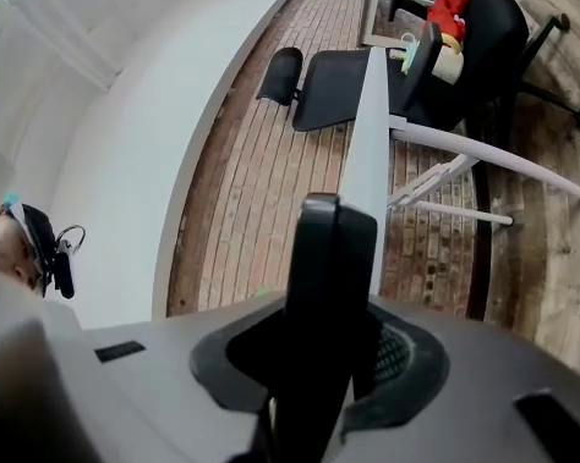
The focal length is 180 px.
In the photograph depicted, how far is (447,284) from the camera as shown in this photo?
2.001 ft

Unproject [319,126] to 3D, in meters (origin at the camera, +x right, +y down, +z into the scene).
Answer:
(0.105, -0.397, 0.627)

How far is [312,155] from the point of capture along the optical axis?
74.5cm

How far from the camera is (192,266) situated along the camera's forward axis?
816 millimetres

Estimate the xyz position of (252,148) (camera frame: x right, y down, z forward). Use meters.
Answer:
(-0.180, -0.375, 0.804)

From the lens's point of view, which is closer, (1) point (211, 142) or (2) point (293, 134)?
(2) point (293, 134)

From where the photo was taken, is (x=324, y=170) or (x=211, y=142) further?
(x=211, y=142)

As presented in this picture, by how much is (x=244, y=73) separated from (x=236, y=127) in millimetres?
405

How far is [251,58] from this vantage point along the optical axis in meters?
0.87

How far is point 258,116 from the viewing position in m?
0.81

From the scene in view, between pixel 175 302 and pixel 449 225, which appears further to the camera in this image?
pixel 175 302

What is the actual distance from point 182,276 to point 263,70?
1167 mm

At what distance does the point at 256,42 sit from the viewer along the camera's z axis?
2.791 feet

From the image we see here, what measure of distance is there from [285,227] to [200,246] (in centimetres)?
39.7

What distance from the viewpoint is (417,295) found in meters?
0.63

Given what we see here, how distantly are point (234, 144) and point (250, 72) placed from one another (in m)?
0.51

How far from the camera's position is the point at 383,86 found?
0.396 ft

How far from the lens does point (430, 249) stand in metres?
0.63

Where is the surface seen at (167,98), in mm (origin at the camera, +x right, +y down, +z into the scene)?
(-704, -684, 790)

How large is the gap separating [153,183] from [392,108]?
1008 mm

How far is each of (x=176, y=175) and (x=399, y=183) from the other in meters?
0.93
